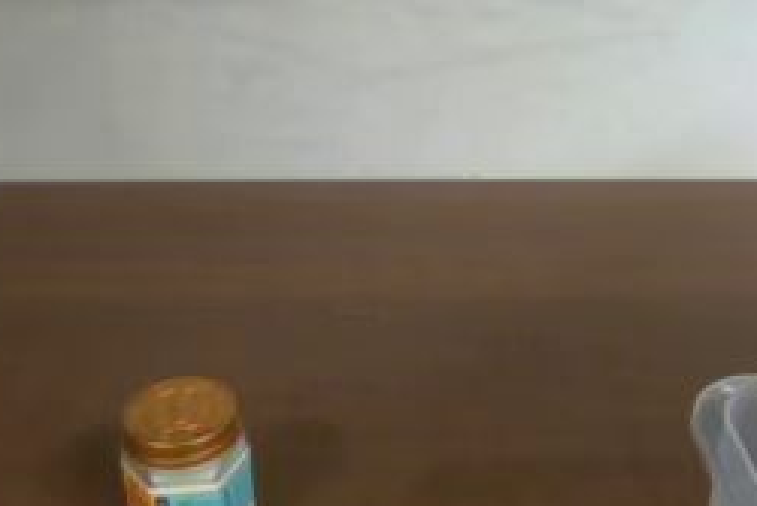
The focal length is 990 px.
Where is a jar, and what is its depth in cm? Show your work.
Position in the image: (186, 446)
Opposite edges: (122, 471), (248, 456)
Apparent size = √((248 − 122)² + (471 − 456)²) = 127 px
True size ≈ 4.2 cm
Depth = focal length × true size ÷ apparent size = 990 × 4.2 ÷ 127 = 32.7 cm
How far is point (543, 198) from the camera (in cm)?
61.1
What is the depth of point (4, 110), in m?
0.61
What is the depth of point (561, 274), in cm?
52.4
